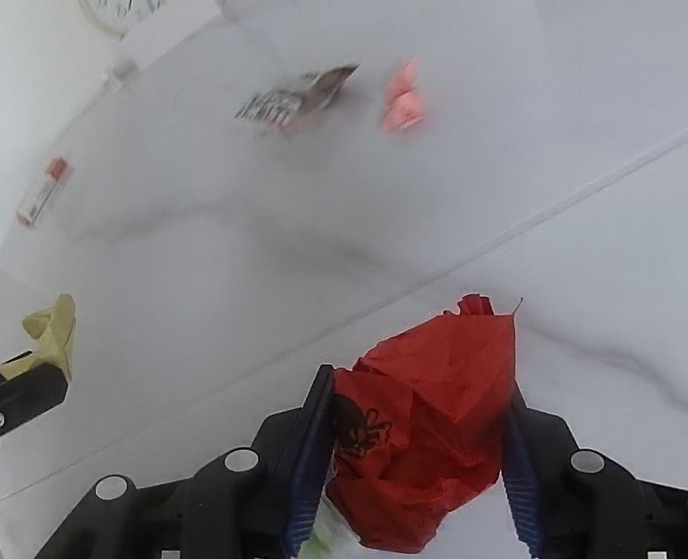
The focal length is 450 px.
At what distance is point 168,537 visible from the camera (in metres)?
0.07

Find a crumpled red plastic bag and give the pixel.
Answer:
[427, 427]

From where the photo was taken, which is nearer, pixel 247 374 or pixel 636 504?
pixel 636 504

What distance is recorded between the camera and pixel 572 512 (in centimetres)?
6.2

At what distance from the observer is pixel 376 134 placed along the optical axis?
0.33 meters

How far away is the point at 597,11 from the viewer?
0.29 metres

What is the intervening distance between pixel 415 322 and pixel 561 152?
139 millimetres

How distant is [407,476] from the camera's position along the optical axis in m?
0.10

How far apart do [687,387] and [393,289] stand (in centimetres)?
16.7

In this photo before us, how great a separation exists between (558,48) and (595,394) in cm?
26.6

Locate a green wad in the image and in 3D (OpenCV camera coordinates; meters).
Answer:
(331,543), at (-0.010, 0.125, 0.185)

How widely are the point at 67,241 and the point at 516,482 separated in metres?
0.62

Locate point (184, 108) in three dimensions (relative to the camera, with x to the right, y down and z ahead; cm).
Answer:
(-21.6, -21.8, 52.9)

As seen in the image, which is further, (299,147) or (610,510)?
(299,147)

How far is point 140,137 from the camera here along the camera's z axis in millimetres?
557

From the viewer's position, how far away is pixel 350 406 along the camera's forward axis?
0.11m

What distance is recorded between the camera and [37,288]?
52.3cm

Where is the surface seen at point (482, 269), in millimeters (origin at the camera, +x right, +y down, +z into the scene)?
(75, -5, 235)

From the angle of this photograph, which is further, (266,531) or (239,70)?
(239,70)
